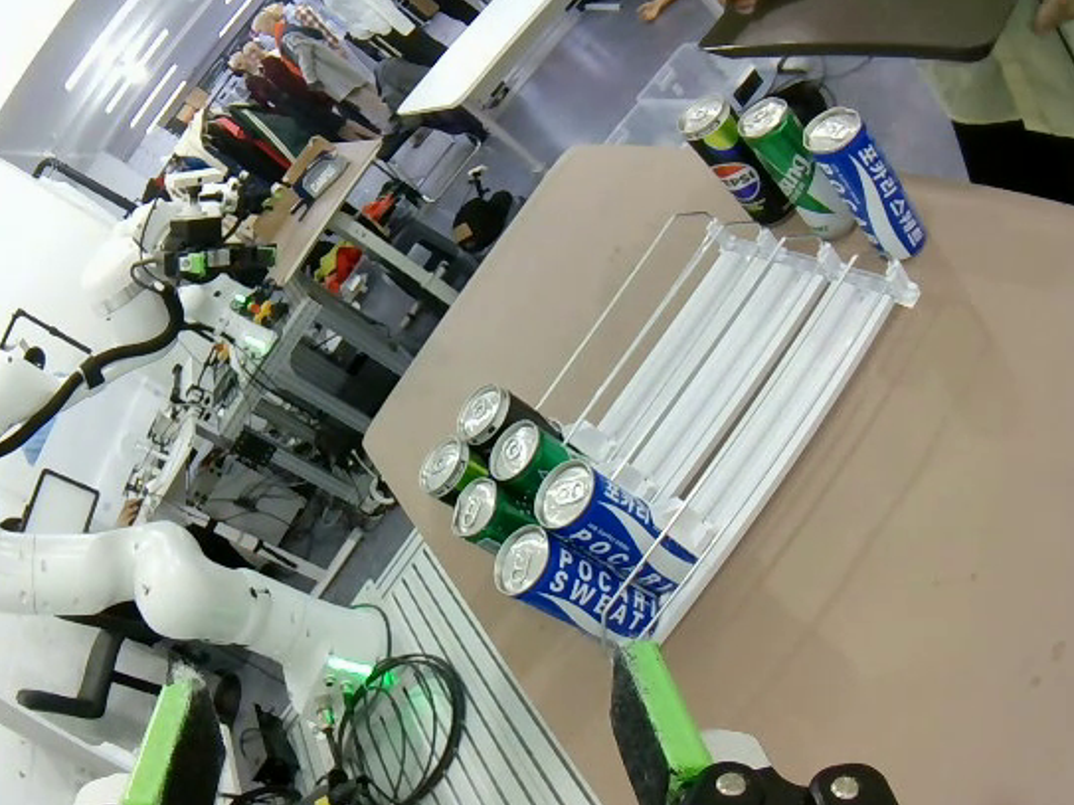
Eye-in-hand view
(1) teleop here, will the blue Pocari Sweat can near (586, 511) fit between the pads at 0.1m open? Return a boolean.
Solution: True
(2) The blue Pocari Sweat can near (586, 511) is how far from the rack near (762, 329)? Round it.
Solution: I get 0.27m.
